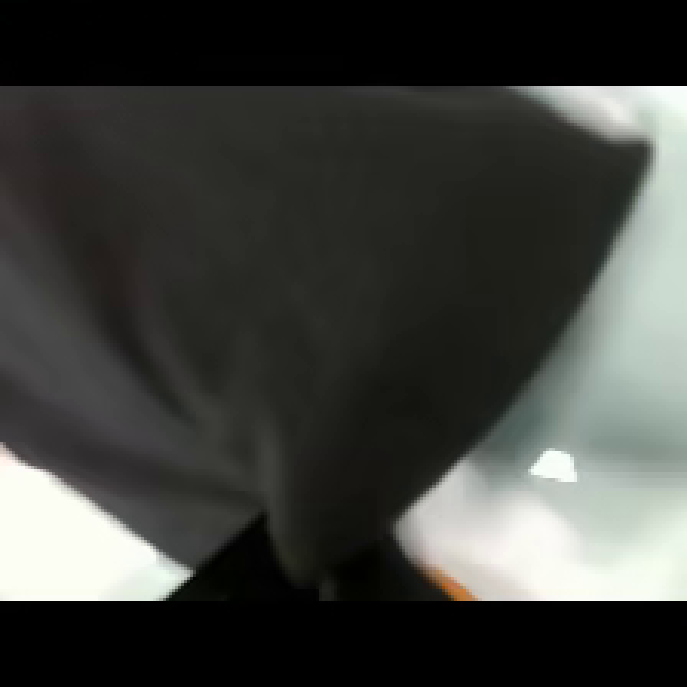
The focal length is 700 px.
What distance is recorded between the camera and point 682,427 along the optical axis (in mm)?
125

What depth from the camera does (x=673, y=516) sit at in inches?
5.22

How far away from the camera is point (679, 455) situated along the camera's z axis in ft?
0.418

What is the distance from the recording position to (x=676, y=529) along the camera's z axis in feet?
0.434

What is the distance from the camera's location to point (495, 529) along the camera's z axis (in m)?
0.163

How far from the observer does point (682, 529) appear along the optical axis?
0.132 meters
